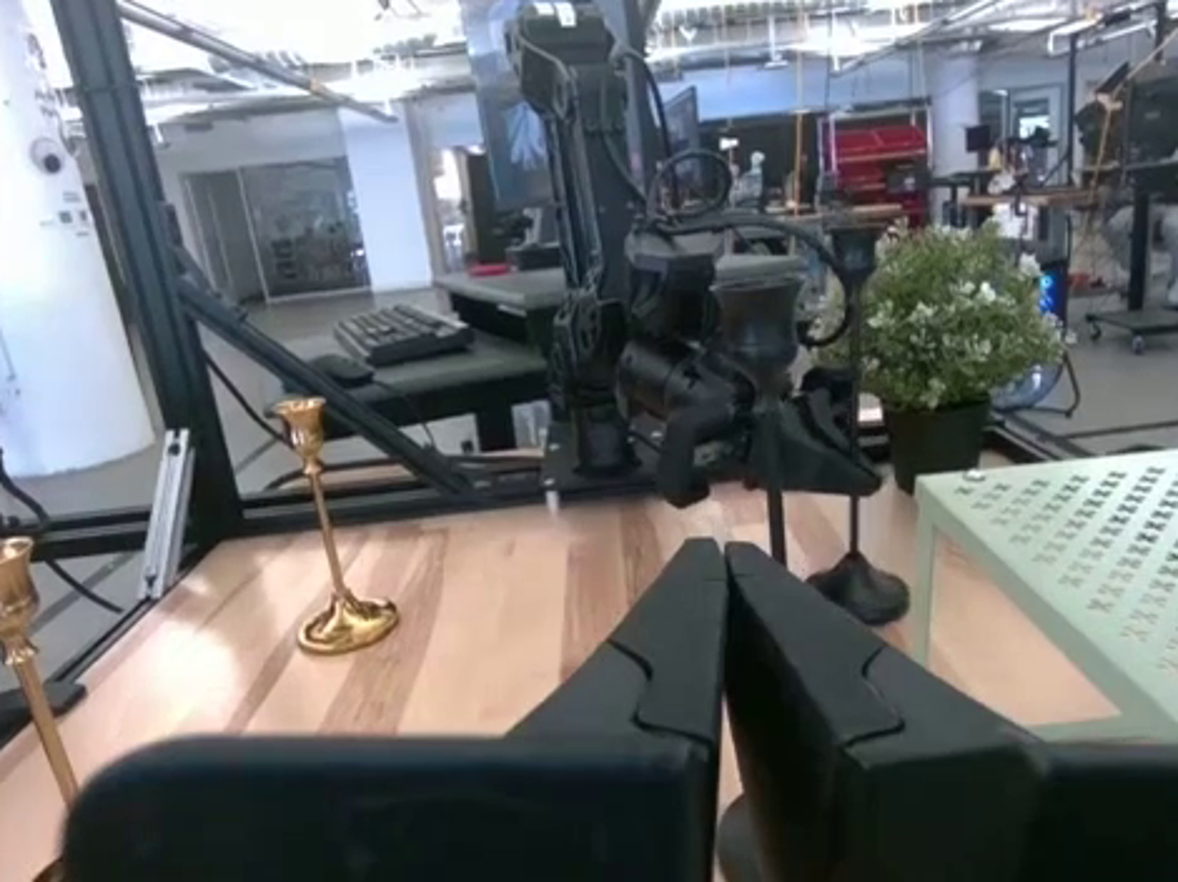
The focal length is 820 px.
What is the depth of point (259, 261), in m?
4.270
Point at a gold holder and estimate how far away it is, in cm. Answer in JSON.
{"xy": [357, 620], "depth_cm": 53.6}
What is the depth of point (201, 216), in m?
4.152
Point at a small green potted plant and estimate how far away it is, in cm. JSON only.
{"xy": [958, 332], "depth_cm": 57.7}
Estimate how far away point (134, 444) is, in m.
3.701
